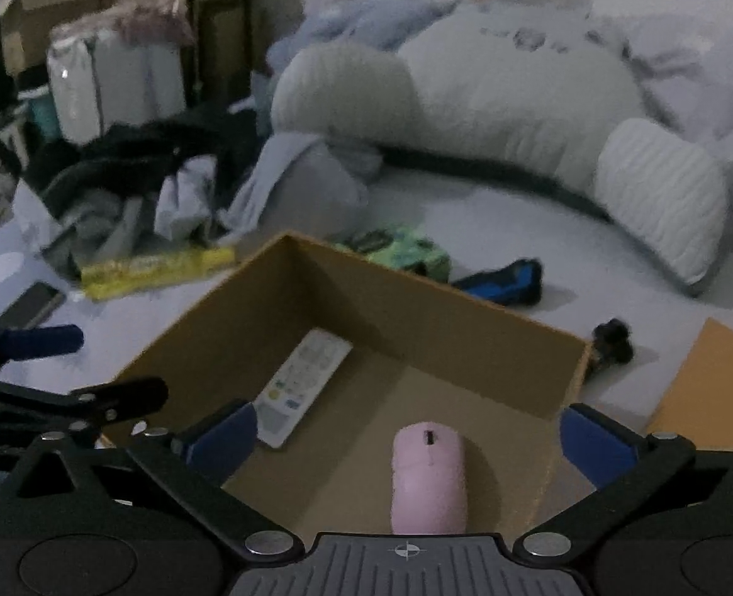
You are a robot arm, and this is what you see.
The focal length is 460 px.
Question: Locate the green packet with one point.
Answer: (398,245)

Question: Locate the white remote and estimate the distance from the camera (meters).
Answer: (304,386), 0.423 meters

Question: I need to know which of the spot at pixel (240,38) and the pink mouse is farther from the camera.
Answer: The spot at pixel (240,38) is the more distant one.

